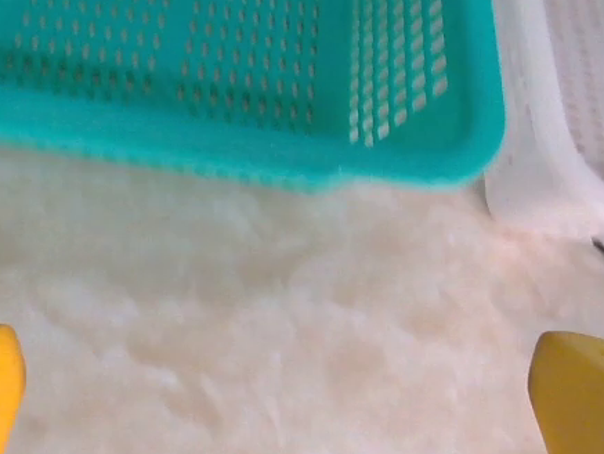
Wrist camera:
> In the camera on the hand, the teal basket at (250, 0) is how much up or down from the gripper center line?
Up: 1.3 centimeters
> How deep is the teal basket relative to the fingertips, in the gripper's pointing direction?
A) 12.4 centimeters
B) 26.6 centimeters
C) 5.8 centimeters
B)
> Looking at this frame, should the TCP go left to align with the teal basket?
A) Yes
B) No
A)
